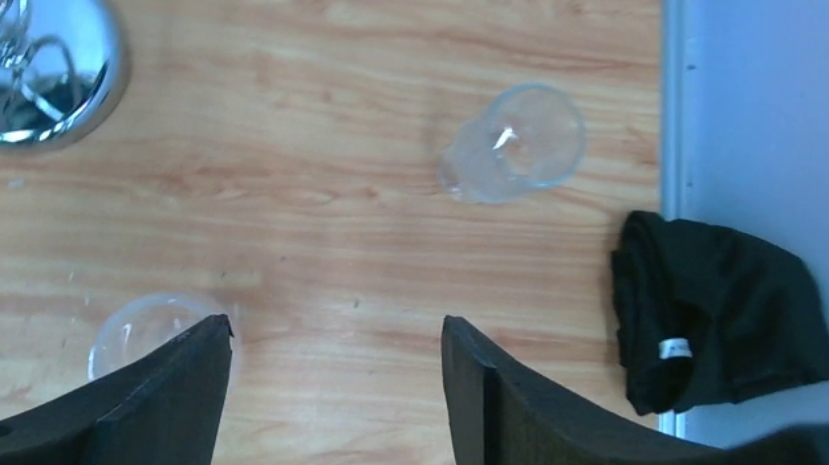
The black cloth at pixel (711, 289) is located 0.378 meters from the end effector's fingertips.
